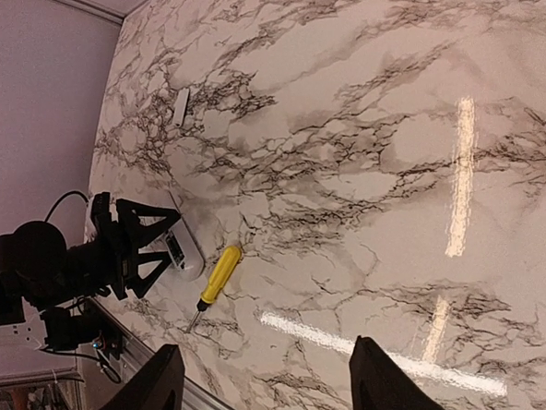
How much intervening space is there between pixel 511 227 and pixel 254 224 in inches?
10.12

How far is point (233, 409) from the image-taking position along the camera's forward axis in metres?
0.35

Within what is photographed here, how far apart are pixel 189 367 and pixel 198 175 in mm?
273

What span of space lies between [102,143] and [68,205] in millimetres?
195

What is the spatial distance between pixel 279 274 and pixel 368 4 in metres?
0.30

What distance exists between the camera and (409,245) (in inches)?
9.83

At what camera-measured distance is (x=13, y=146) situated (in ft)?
1.85

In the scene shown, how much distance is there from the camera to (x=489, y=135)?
8.32 inches

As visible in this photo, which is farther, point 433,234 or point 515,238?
point 433,234

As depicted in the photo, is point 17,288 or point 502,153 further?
point 17,288

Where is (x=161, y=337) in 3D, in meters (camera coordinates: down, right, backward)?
(0.210, -0.173, -0.452)

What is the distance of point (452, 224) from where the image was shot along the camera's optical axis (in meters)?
0.23

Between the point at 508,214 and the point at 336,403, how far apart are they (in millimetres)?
234

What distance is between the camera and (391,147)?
0.867ft

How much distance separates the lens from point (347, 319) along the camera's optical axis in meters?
0.28

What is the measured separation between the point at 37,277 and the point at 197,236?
0.22 meters

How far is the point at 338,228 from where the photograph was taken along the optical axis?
29.1cm

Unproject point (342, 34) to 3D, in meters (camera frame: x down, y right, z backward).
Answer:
(-0.178, 0.075, -0.297)

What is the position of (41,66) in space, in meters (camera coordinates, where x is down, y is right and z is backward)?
(-0.344, -0.573, -0.592)

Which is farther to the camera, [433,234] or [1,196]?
[1,196]

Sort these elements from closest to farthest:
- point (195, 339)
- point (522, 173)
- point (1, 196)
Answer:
1. point (522, 173)
2. point (195, 339)
3. point (1, 196)

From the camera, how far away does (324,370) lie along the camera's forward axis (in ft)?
0.94

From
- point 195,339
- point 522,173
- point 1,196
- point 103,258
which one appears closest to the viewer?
point 522,173
